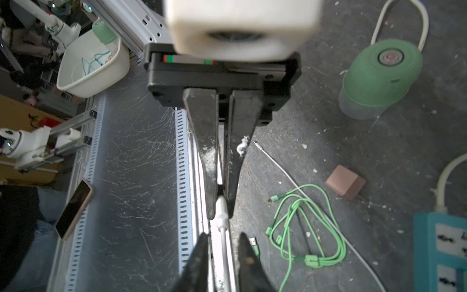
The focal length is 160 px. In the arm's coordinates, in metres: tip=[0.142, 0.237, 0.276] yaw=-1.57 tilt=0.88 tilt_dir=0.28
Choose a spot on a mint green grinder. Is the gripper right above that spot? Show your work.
Mint green grinder: at (380, 77)
Where the gripper would land: (226, 239)
Error right in the image ~ 0.186 m
Error up in the image ~ 0.187 m
Image right, in the arm's axes = (cos(yaw), sin(yaw)) = (cos(-1.57), sin(-1.57)) = (0.001, -1.000)
Image up, in the arm's axes = (-sin(yaw), cos(yaw)) = (1.000, 0.001)
Move = error right * image right + error up * image up = 0.186 * (0.001, -1.000) + 0.187 * (1.000, 0.001) = (0.187, -0.186) m
New position = tip + move = (0.142, 0.237) + (0.187, -0.186) = (0.329, 0.051) m
Distance to move = sqrt(0.187**2 + (-0.186)**2) = 0.264 m
Lined up (within 0.02 m)? 0.264 >= 0.02, so no
